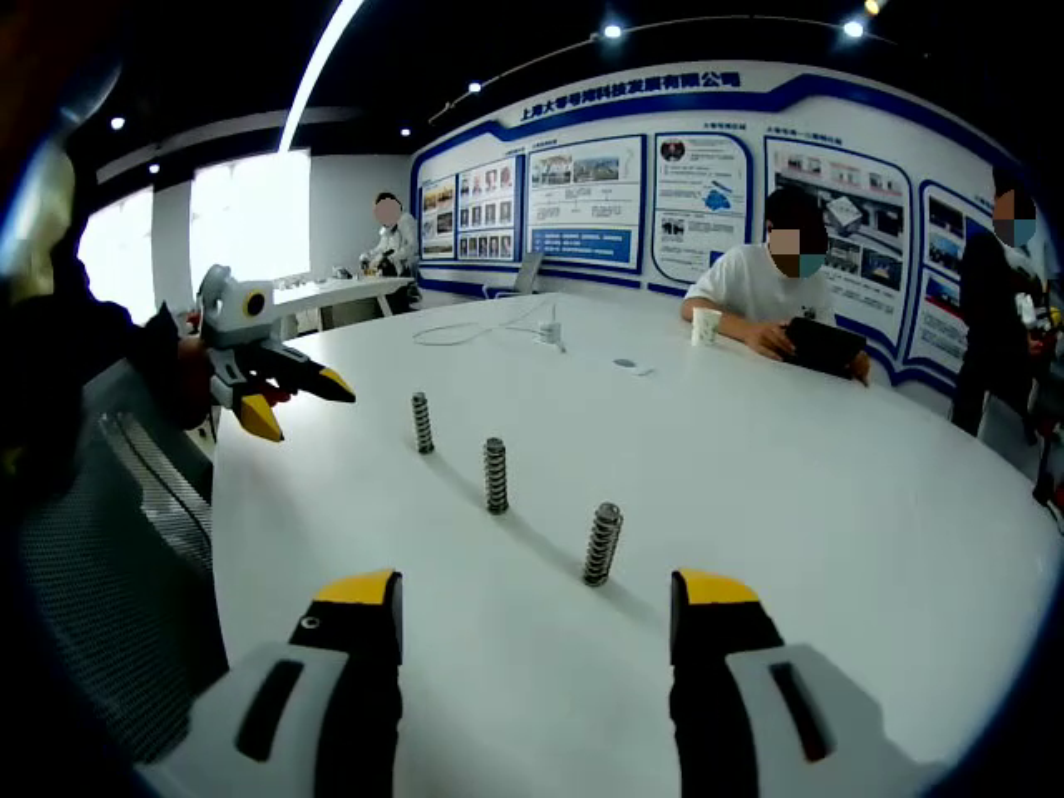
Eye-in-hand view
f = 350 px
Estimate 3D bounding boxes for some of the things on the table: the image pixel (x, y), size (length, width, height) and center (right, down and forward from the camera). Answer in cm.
metal spring: [604, 537]; [1.5, 1.0, 5.8]; [3.8, 8.5, 18.0] cm

